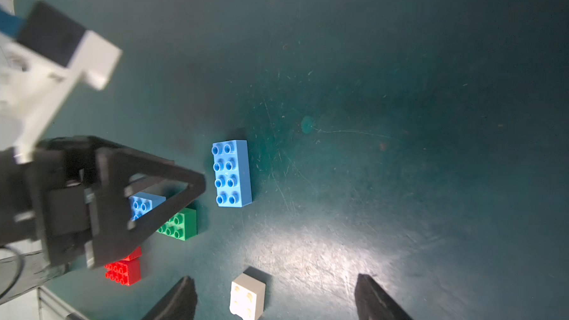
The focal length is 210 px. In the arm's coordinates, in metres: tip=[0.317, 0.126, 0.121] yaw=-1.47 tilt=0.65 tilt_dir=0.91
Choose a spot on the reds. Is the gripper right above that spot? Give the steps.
Reds: at (121, 270)
Where the gripper would land: (329, 224)
Gap right in the picture ≈ -0.313 m
Gap up in the picture ≈ -0.107 m
Picture right, in the arm's axes = (cos(yaw), sin(yaw)) = (cos(-1.47), sin(-1.47)) = (0.101, -0.995)
Picture up, in the arm's axes = (-sin(yaw), cos(yaw)) = (0.995, 0.101)
Move = gap right × picture right + gap up × picture up = -0.313 × (0.101, -0.995) + (-0.107) × (0.995, 0.101) = (-0.138, 0.301) m
Target = tip + move = (0.317, 0.126) + (-0.138, 0.301) = (0.179, 0.427) m
Distance to move = √((-0.138)² + 0.301²) = 0.331 m
Lined up (within 0.02 m)? 0.331 ≥ 0.02, so no
